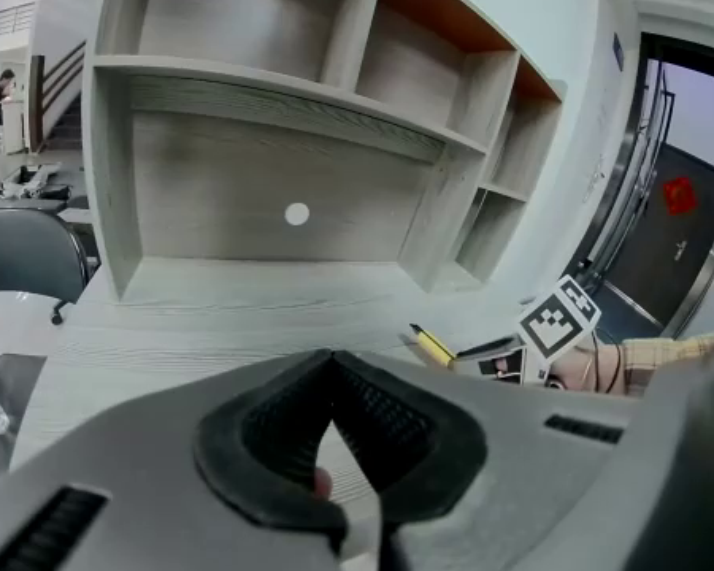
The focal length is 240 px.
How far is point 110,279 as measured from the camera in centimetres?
24.5

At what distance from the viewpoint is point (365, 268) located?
599 millimetres

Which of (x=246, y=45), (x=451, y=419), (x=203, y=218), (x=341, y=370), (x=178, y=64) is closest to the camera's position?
(x=451, y=419)

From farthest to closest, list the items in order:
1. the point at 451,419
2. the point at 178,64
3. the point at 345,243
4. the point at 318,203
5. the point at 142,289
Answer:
the point at 345,243 → the point at 318,203 → the point at 142,289 → the point at 178,64 → the point at 451,419

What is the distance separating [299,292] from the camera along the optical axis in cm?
45.5

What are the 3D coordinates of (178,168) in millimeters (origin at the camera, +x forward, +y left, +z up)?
(300, 298, 185)

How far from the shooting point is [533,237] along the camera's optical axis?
3.292 ft

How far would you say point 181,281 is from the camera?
36.5 centimetres

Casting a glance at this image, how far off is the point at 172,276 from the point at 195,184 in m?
0.17

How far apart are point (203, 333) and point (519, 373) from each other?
418 mm

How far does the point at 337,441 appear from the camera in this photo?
10.62 inches

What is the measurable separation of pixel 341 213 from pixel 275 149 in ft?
0.65

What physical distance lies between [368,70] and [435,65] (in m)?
0.16

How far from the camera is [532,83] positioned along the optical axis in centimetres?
37.4

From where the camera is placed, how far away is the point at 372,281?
1.854ft

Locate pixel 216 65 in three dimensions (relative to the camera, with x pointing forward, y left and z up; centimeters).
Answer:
(16.1, 14.9, 23.2)

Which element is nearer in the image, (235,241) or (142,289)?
(142,289)

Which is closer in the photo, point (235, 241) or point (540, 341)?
point (540, 341)

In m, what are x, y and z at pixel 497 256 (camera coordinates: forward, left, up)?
(0.663, -0.417, 0.074)

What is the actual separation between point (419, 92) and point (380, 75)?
10.1cm

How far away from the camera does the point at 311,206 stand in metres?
0.46

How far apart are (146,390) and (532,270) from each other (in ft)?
5.51

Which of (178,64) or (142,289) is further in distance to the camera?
(142,289)
